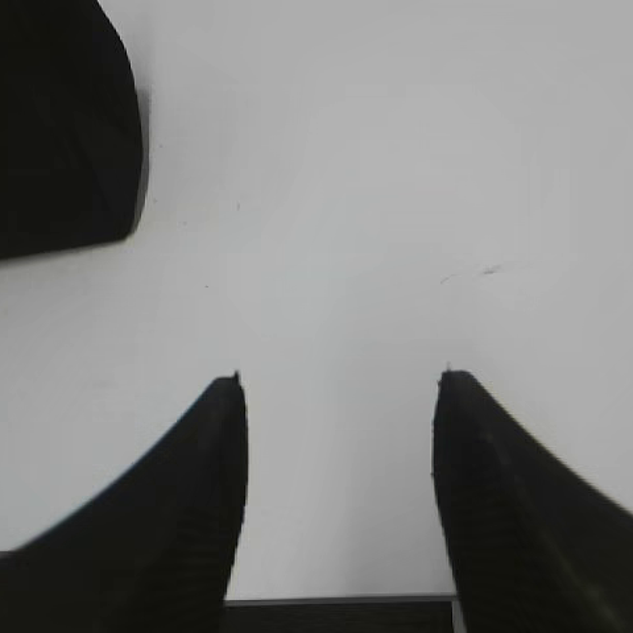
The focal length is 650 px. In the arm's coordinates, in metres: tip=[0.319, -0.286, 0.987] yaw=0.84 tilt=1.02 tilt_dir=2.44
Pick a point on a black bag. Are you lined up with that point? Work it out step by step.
Black bag: at (30, 119)
Where the gripper would land if lowered vertically: (360, 606)
Gap right in the image ≈ -0.165 m
Gap up in the image ≈ 0.224 m
Image right, in the arm's axes = (cos(yaw), sin(yaw)) = (cos(0.84), sin(0.84)) = (0.667, 0.745)
Image up, in the arm's axes = (-sin(yaw), cos(yaw)) = (-0.745, 0.667)
Move = gap right · image right + gap up · image up = -0.165 · (0.667, 0.745) + 0.224 · (-0.745, 0.667) = (-0.277, 0.026) m
New position = tip + move = (0.319, -0.286) + (-0.277, 0.026) = (0.042, -0.260) m
Length of the move = √((-0.277)² + 0.026²) = 0.278 m
Lined up (within 0.02 m)? 0.278 ≥ 0.02, so no
